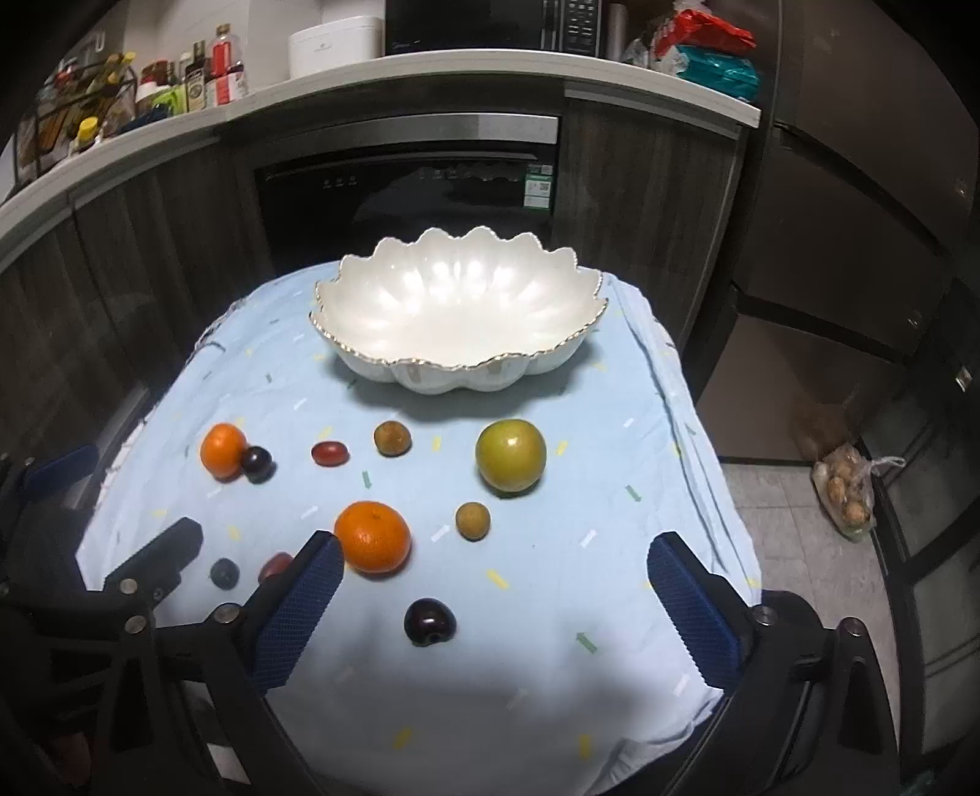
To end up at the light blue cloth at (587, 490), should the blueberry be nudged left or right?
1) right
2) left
1) right
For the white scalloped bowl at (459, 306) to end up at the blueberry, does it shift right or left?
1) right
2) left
2) left
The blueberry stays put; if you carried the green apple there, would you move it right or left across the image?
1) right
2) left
2) left
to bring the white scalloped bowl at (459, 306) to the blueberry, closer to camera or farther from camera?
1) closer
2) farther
1) closer
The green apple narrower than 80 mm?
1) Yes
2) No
1) Yes
